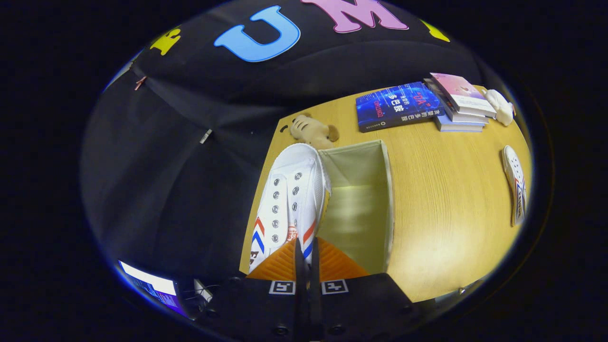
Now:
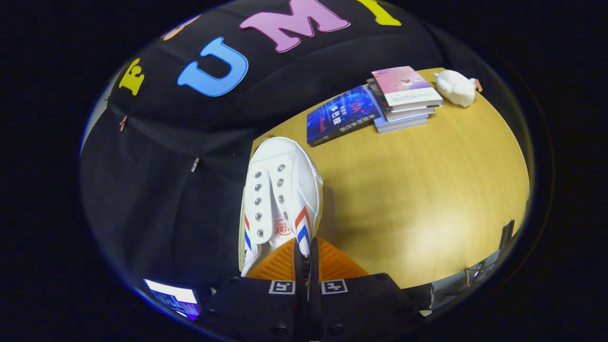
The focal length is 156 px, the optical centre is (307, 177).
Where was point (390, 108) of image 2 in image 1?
[457, 108]
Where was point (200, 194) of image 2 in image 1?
[204, 170]
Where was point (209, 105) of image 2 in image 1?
[240, 74]
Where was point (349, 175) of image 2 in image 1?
[410, 171]
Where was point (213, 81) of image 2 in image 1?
[255, 46]
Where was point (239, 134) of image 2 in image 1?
[264, 110]
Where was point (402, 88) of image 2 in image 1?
[464, 93]
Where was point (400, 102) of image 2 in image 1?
[466, 105]
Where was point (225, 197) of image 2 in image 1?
[232, 179]
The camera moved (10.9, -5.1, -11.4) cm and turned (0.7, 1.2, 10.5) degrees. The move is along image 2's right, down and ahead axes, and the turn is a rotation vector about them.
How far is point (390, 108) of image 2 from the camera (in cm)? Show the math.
Match in image 1: (457, 108)
Lens distortion: too large to triangulate
Estimated depth ≈ 33.6 cm
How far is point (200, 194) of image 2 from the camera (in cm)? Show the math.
Match in image 1: (204, 170)
Lens distortion: too large to triangulate
Estimated depth ≈ 84.9 cm
